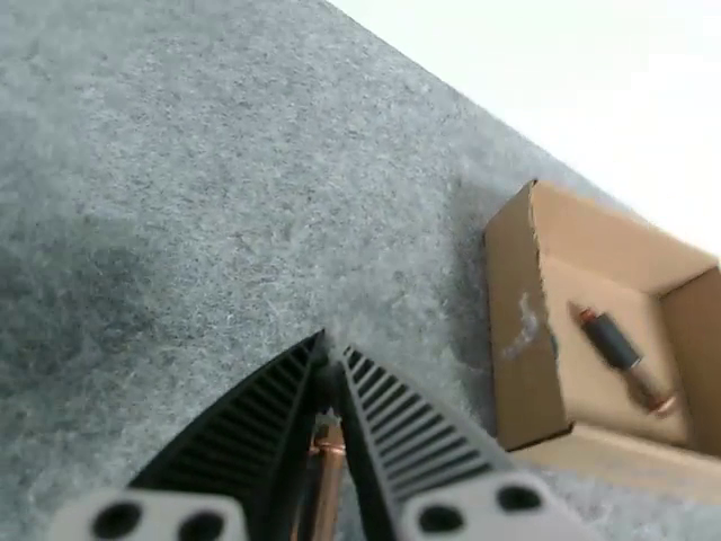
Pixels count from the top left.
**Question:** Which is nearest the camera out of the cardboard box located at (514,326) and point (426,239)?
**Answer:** cardboard box located at (514,326)

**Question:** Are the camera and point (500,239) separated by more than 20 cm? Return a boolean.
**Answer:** true

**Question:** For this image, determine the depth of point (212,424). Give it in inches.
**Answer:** 3.7

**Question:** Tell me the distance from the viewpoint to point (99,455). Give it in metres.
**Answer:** 0.182

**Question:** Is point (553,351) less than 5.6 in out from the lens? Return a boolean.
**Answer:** false

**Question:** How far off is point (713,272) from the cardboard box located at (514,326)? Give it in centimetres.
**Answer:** 17.2

